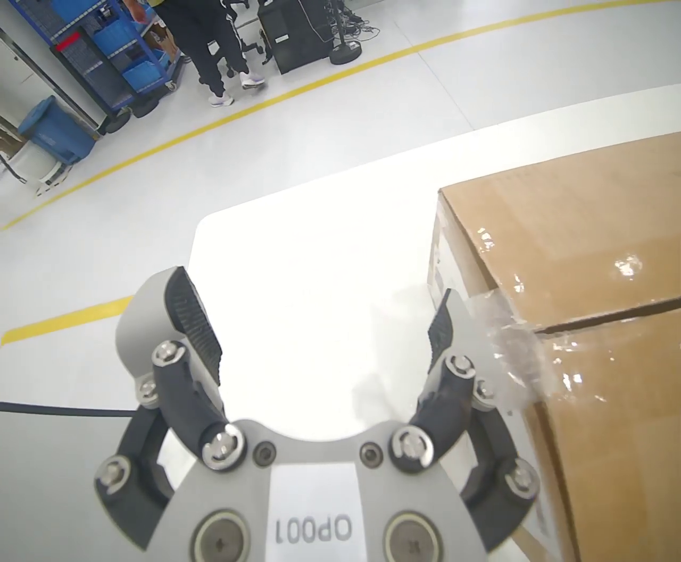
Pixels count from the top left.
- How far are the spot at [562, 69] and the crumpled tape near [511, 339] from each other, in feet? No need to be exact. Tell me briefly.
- About 7 feet apart.
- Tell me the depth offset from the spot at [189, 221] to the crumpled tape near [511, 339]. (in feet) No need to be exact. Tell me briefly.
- Something like -5 feet.
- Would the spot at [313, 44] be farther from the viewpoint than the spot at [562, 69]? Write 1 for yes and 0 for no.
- 1
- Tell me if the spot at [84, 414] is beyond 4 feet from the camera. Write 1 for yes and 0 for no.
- 0
